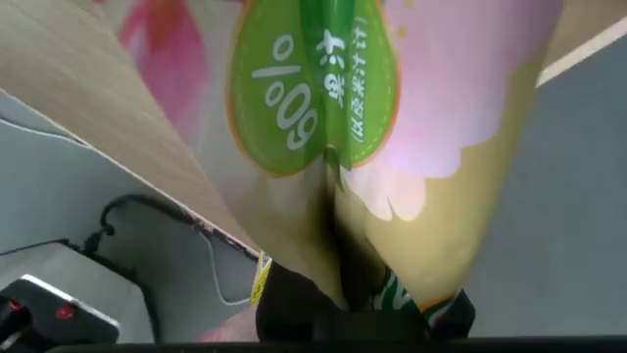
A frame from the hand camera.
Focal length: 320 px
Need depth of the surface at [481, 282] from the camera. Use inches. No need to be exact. around 45 inches
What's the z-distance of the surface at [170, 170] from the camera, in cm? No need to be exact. around 36 centimetres
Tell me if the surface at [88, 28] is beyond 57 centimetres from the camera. no
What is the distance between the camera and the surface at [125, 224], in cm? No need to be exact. around 98 centimetres
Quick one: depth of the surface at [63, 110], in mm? around 359 millimetres
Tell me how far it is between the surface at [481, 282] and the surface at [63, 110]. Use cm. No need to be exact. around 126 centimetres
